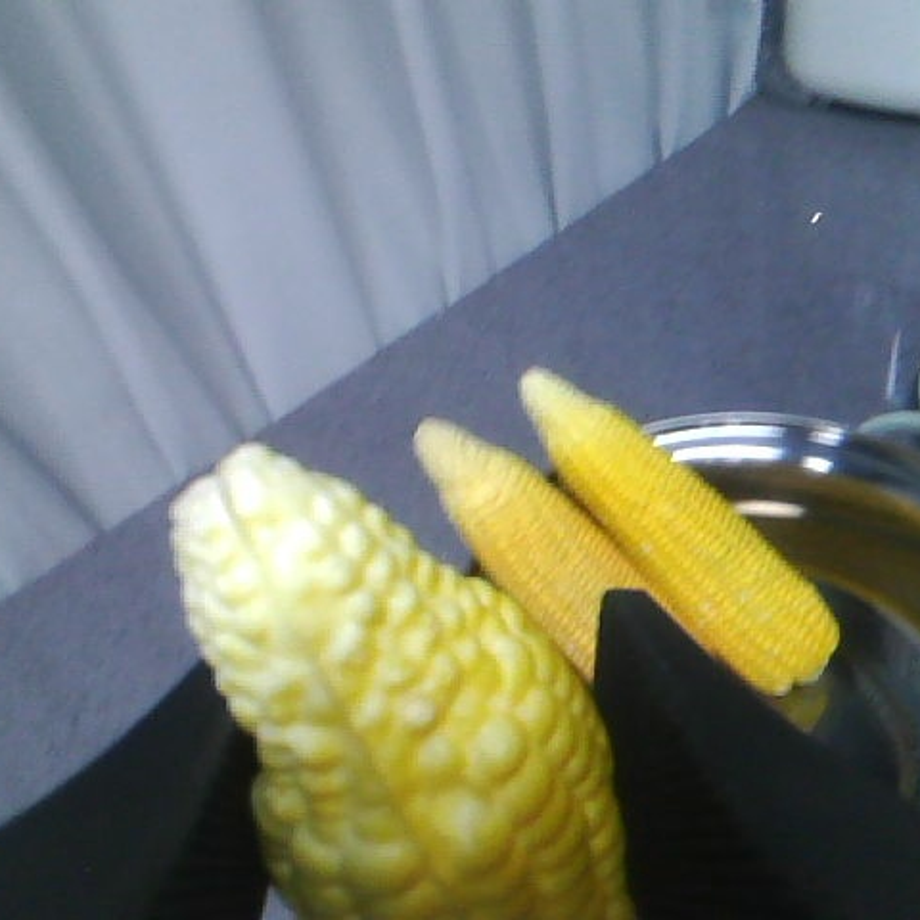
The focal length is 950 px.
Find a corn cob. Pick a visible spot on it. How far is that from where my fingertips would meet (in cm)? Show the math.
Where the fingertips would meet: pixel (448, 655), depth ≈ 12.0 cm
Corn cob: pixel (535, 545), depth ≈ 37.8 cm
Forward = object depth - fingertip depth = 37.8 - 12.0 = 25.8 cm
Right of the fingertips ≈ 3.5 cm
Down from the fingertips ≈ 2.1 cm
Total distance = sqrt(forward^2 + right^2 + down^2) = sqrt(25.8^2 + 3.5^2 + 2.1^2) = 26.1 cm
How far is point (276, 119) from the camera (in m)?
0.60
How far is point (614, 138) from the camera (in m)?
0.83
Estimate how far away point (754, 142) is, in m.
0.88
